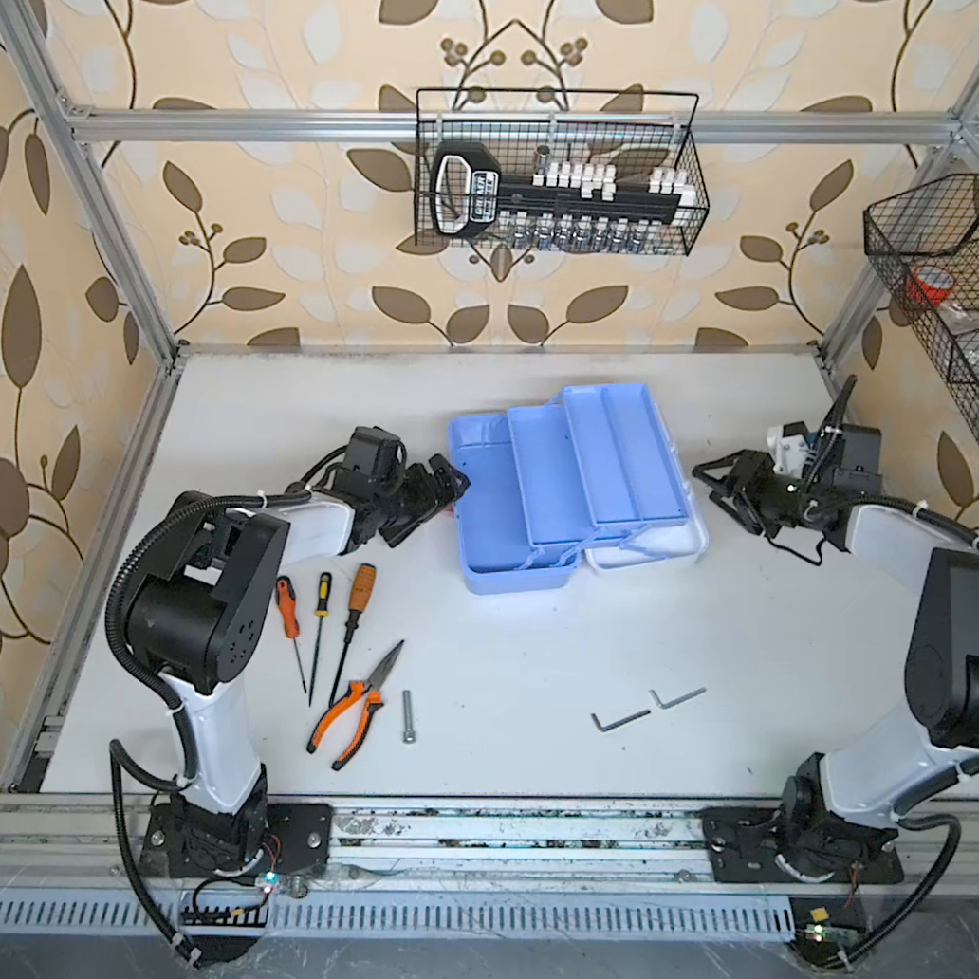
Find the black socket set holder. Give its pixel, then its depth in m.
(562, 205), 0.852 m
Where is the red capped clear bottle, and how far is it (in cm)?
(933, 288), 82.1 cm
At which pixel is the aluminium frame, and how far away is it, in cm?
(953, 133), 92.7 cm
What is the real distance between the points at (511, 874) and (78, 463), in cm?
78.7
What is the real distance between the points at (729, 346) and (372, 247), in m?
0.661
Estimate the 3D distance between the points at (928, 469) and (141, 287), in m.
1.249
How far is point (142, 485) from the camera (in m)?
1.079
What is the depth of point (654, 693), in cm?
85.8
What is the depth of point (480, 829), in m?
0.773
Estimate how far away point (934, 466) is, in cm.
101.9
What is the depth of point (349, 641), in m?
0.900
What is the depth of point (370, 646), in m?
0.898
